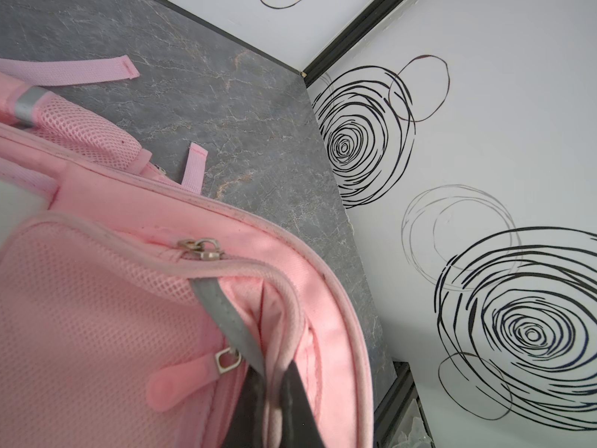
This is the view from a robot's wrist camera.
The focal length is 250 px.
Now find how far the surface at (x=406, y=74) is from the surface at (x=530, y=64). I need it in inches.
About 8 inches.
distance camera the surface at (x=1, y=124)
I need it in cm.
About 14 centimeters.
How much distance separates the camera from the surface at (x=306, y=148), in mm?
Estimated at 568 millimeters.
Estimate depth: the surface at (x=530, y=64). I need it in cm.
46 centimeters.
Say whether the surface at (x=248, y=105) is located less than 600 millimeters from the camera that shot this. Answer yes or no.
Yes
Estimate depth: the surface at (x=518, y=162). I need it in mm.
I'd estimate 480 millimeters.
